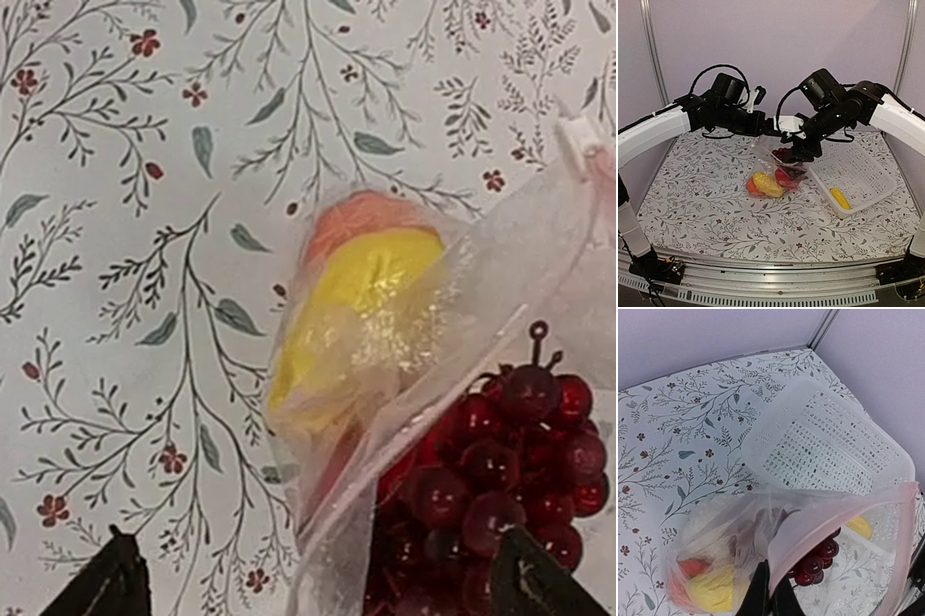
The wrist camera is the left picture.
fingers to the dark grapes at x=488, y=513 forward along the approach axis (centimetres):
5.7
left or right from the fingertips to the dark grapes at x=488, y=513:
right
